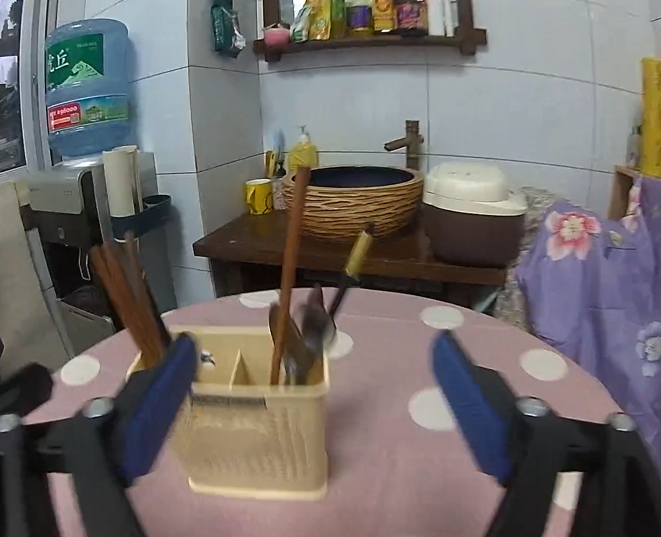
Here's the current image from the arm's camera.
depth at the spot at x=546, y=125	0.92 metres.
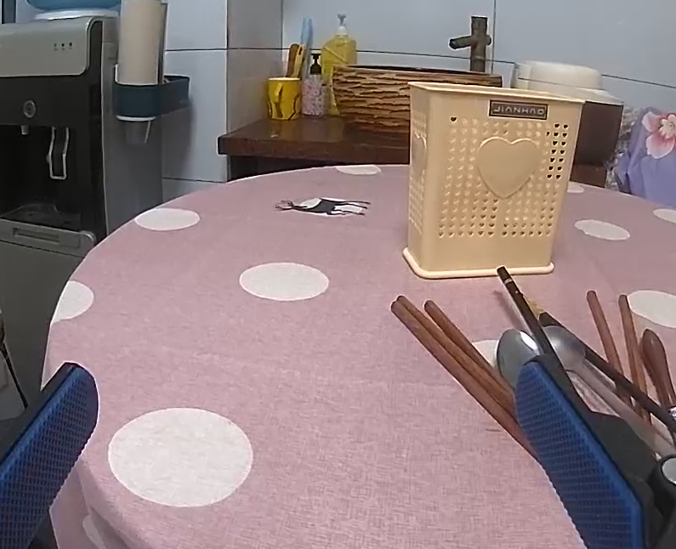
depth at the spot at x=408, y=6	1.26 metres.
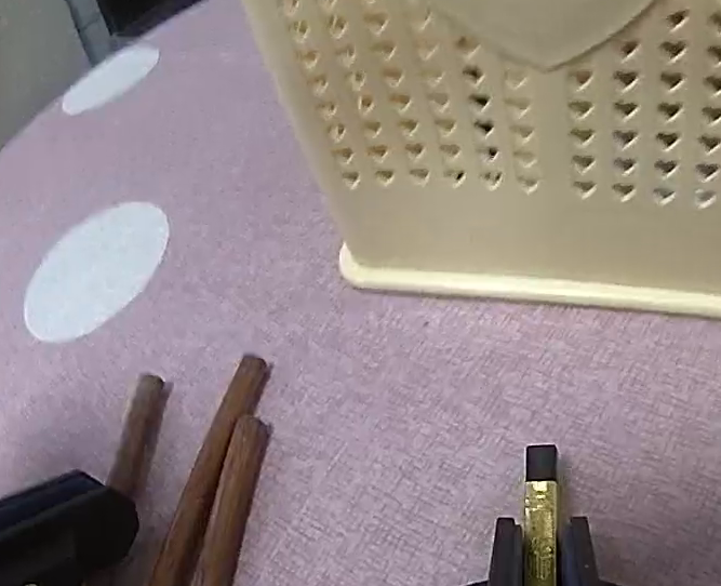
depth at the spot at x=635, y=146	0.13 metres.
